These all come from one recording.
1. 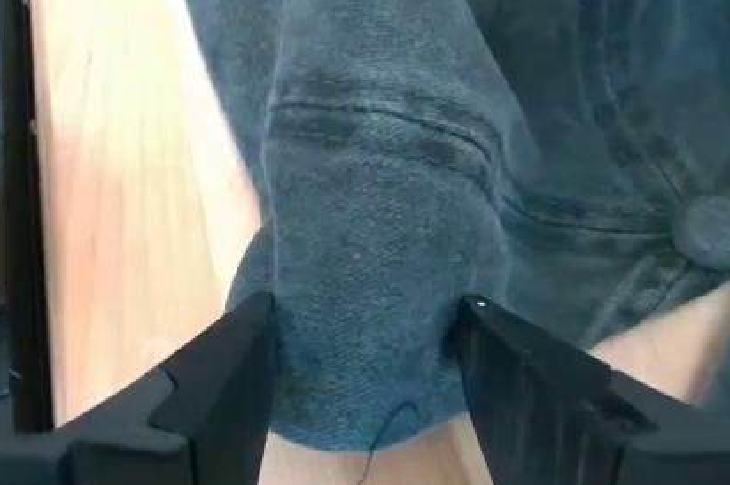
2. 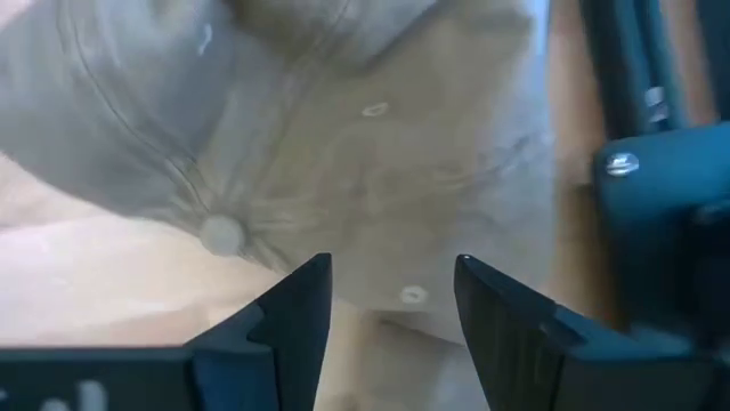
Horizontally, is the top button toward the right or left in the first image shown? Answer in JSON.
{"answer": "right"}
